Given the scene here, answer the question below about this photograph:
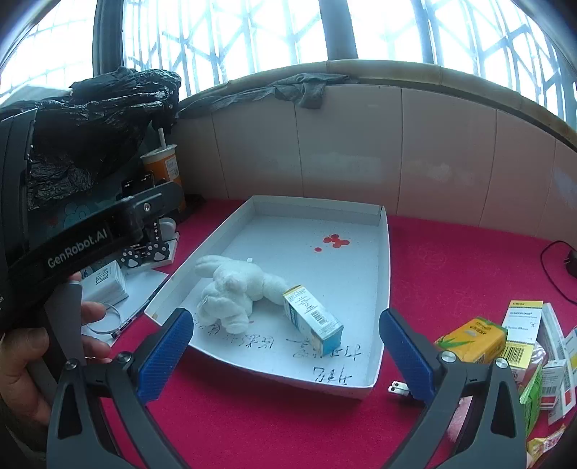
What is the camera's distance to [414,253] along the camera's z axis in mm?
307

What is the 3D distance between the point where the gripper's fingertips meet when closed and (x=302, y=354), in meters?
0.107

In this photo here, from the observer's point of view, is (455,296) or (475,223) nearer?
(455,296)

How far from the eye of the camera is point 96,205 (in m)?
0.331

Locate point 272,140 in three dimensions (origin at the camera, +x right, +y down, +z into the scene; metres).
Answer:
(-0.026, -0.213, 0.416)

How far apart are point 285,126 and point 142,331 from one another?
16.73 inches

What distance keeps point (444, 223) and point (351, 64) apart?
356 mm

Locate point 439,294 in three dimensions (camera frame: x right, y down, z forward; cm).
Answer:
(20.3, 6.5, 23.5)

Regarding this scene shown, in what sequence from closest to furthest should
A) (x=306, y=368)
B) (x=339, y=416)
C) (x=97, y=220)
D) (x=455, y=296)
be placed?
(x=97, y=220) < (x=339, y=416) < (x=306, y=368) < (x=455, y=296)

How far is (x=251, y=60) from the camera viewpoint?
494 millimetres

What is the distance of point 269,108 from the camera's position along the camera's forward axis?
1.238 ft

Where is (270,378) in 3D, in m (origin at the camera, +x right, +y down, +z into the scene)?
(-0.014, 0.125, 0.181)

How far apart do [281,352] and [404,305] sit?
15.5cm

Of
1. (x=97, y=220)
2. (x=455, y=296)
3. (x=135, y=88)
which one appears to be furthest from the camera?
(x=135, y=88)

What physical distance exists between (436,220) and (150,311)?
509mm

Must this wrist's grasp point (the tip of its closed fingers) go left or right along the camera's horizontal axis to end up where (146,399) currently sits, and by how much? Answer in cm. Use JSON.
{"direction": "left", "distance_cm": 5.1}

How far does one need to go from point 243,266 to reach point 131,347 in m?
0.191

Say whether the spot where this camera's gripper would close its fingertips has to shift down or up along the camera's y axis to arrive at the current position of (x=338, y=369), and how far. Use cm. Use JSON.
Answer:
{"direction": "down", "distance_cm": 8.3}

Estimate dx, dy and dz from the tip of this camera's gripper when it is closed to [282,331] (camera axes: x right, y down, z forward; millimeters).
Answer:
(-4, 58, 101)

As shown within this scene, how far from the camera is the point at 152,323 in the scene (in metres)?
0.250

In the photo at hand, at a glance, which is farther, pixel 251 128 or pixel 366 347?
pixel 251 128

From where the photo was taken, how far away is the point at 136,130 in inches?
12.23

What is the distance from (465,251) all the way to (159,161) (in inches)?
24.20

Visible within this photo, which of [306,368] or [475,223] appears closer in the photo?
[306,368]

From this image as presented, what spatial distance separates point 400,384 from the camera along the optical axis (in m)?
0.156

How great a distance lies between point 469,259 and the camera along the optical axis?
27.1 centimetres

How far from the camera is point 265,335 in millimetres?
228
